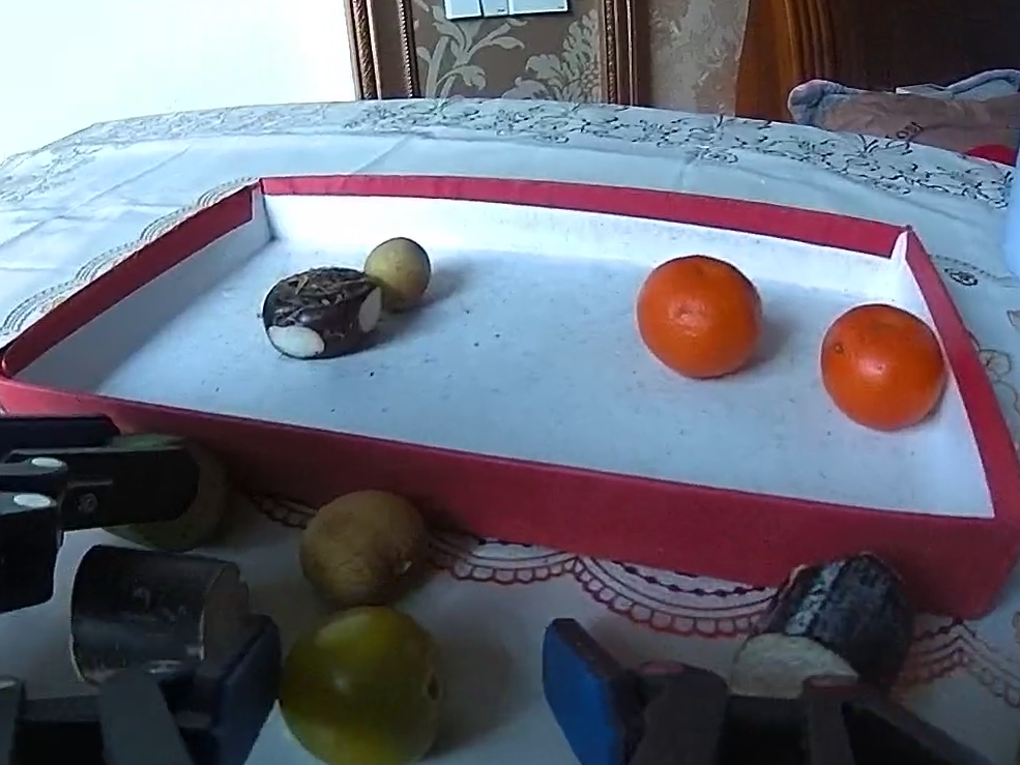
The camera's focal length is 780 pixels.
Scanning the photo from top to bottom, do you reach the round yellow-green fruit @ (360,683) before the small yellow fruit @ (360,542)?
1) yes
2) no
2) no
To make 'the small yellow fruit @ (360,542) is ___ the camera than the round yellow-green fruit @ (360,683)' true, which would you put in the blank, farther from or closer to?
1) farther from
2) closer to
1) farther from
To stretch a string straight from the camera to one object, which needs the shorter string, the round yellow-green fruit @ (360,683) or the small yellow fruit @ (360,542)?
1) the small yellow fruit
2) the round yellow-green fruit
2) the round yellow-green fruit
